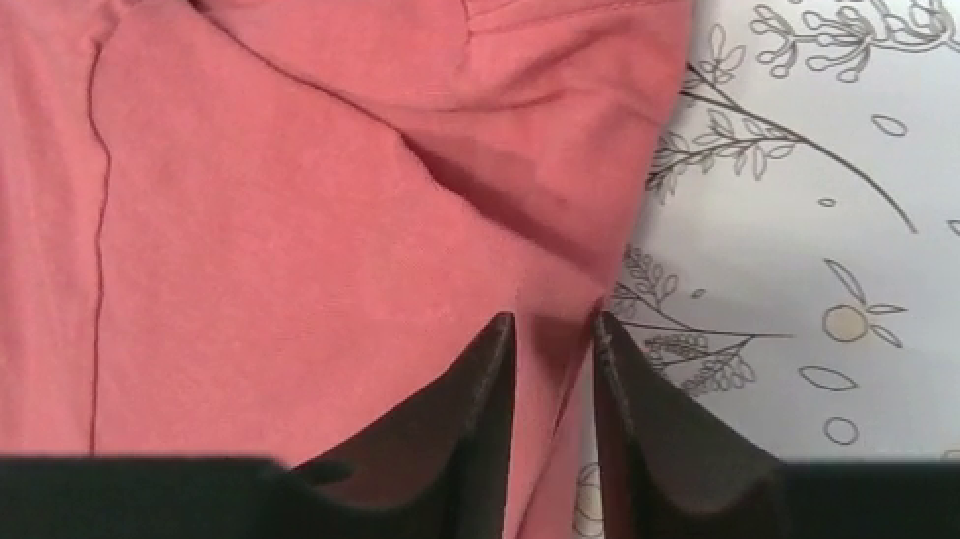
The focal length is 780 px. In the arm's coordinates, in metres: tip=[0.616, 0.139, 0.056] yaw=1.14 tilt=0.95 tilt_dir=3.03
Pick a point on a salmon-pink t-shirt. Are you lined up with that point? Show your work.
Salmon-pink t-shirt: pixel (233, 211)
Where the gripper would land if it went straight down: (610, 314)
Gap right in the picture ≈ -0.109 m
Gap up in the picture ≈ 0.025 m
Picture right, in the arm's axes = (cos(yaw), sin(yaw)) = (cos(1.14), sin(1.14)) = (0.418, 0.909)
Picture up, in the arm's axes = (-sin(yaw), cos(yaw)) = (-0.909, 0.418)
Move = gap right · picture right + gap up · picture up = -0.109 · (0.418, 0.909) + 0.025 · (-0.909, 0.418) = (-0.068, -0.089) m
Goal = tip + move = (0.616, 0.139) + (-0.068, -0.089) = (0.548, 0.050) m
Distance to move = √((-0.068)² + (-0.089)²) = 0.112 m
Lined up (within 0.02 m)? 0.112 ≥ 0.02, so no
